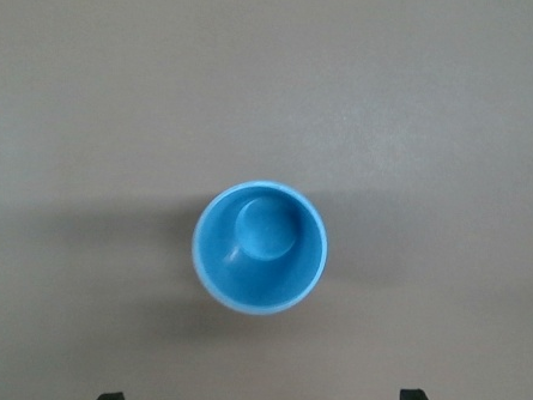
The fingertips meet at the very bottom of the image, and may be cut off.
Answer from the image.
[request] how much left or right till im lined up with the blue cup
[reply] 15 mm left or so.
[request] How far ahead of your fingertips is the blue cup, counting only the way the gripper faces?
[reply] 230 mm from the fingertips.
